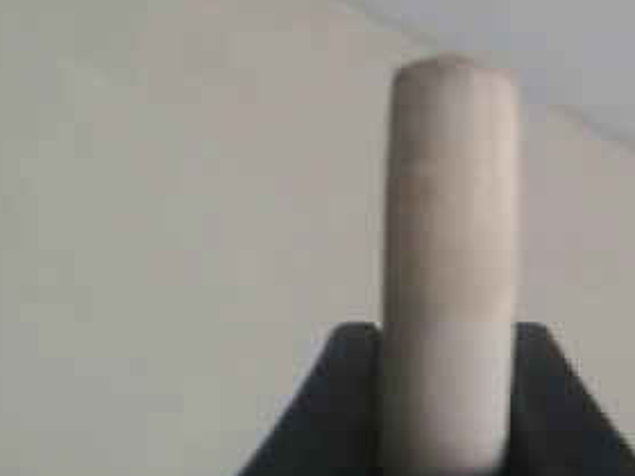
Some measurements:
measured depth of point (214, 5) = 47.1 cm
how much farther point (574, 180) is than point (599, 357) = 6.0 cm
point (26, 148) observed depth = 39.4 cm
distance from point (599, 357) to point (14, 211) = 20.4 cm
